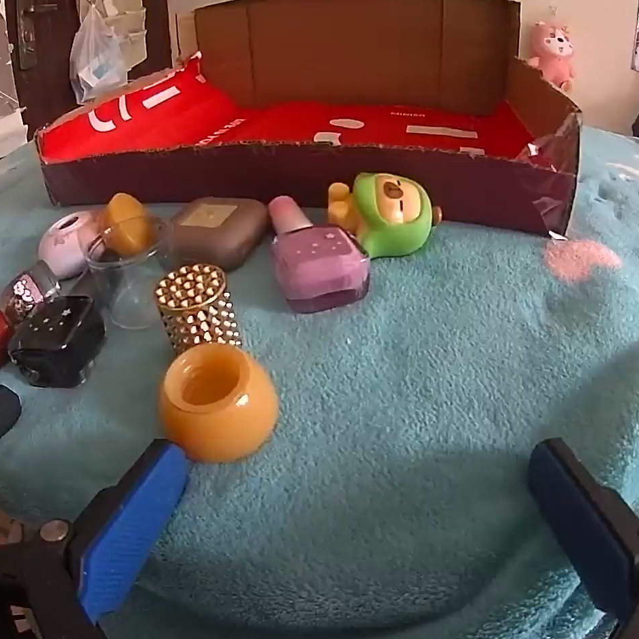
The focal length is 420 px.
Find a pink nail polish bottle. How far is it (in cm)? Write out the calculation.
Pixel: (322, 271)
Edge pixels: (273, 258), (357, 244)
Span in the image = sqrt((357 - 273)^2 + (258 - 244)^2) = 85 px
Real span: about 3.4 cm
Distance = focal length * real span / span in the image = 420 * 3.4 / 85 = 16.8 cm
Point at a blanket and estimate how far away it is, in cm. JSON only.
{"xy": [375, 567], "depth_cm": 9.0}
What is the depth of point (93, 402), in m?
0.12
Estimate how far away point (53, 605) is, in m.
0.04
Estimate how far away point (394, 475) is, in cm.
10.9
